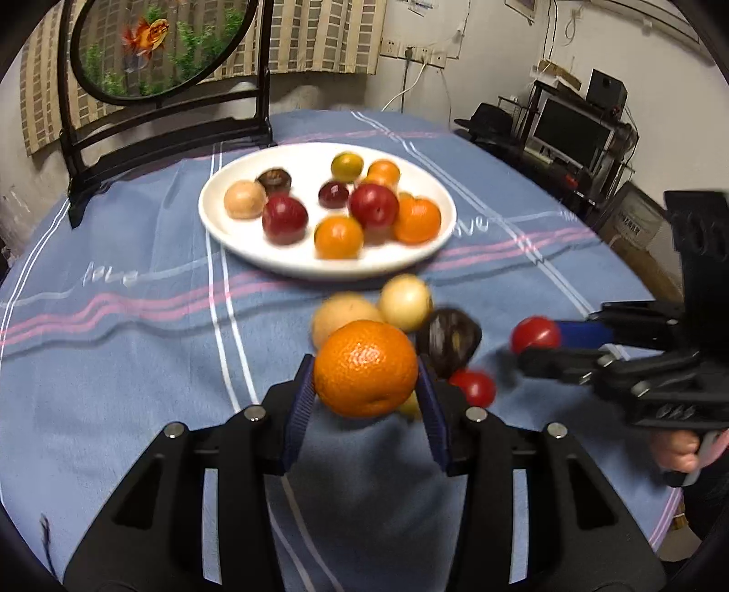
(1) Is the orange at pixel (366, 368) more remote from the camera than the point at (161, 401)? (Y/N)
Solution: N
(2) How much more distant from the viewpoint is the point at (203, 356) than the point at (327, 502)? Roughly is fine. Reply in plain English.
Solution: Relative to the camera, the point at (203, 356) is deeper than the point at (327, 502) by 47 mm.
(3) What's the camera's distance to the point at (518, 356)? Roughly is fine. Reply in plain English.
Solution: Relative to the camera, the point at (518, 356) sits at a depth of 130 mm.
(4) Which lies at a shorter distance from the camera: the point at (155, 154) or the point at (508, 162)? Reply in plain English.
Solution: In the comparison between the point at (155, 154) and the point at (508, 162), the closer to the camera is the point at (155, 154).
